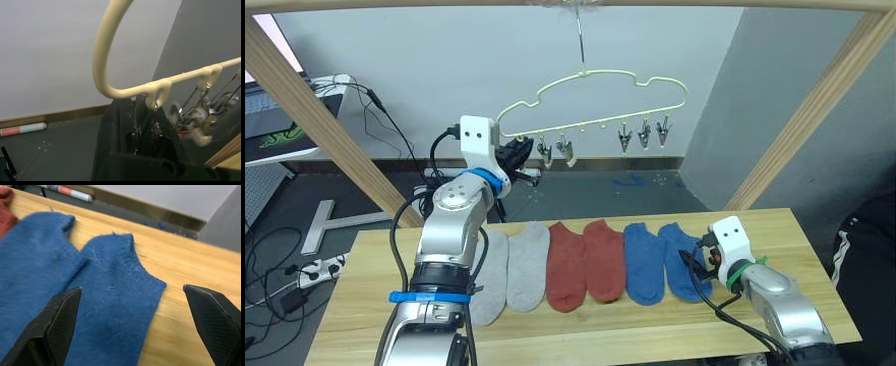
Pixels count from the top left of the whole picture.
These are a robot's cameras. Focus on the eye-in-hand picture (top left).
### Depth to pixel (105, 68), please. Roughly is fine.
67 mm

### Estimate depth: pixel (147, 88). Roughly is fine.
71 mm

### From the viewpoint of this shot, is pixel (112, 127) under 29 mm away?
no

